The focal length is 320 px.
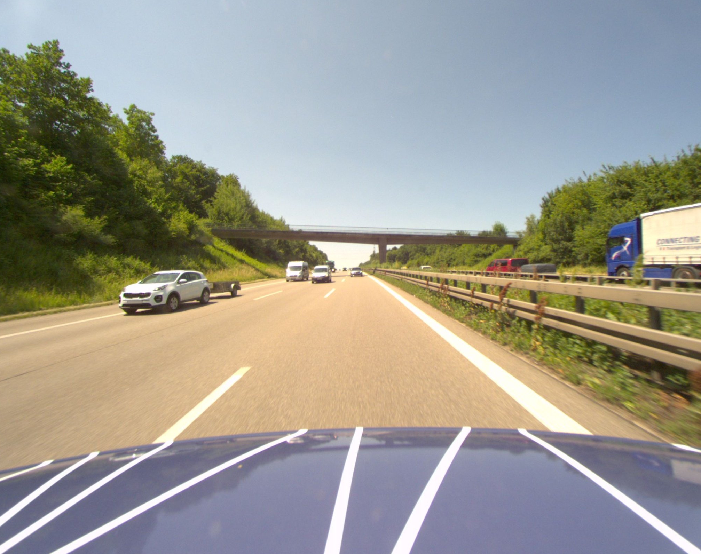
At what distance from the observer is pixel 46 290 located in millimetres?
17705

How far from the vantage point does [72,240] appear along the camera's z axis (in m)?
21.7

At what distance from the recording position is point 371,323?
29.9 ft

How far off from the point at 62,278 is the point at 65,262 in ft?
5.99

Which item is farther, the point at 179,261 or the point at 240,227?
the point at 240,227

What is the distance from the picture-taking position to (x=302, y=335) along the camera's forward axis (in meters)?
7.88

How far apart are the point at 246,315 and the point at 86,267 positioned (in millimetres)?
16360

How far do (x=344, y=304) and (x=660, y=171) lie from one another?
3731 centimetres

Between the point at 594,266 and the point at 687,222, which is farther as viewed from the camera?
the point at 594,266

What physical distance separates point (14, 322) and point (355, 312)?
12.6 meters

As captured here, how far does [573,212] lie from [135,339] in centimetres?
5149

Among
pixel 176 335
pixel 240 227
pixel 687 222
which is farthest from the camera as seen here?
pixel 240 227

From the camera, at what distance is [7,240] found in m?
19.0

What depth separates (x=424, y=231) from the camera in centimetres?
5599

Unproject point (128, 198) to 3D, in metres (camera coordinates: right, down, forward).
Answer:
(-21.52, -7.63, 31.28)

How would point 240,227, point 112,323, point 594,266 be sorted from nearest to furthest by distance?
point 112,323 < point 594,266 < point 240,227

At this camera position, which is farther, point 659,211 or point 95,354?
point 659,211

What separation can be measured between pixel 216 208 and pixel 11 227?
46723 mm

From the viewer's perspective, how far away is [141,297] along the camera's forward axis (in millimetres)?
12248

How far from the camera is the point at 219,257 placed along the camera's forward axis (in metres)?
45.6

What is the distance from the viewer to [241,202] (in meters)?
70.0

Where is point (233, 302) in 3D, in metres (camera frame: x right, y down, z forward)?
(-6.02, 1.31, 16.65)

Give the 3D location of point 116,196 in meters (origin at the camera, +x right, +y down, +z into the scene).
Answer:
(-21.60, -7.45, 29.77)
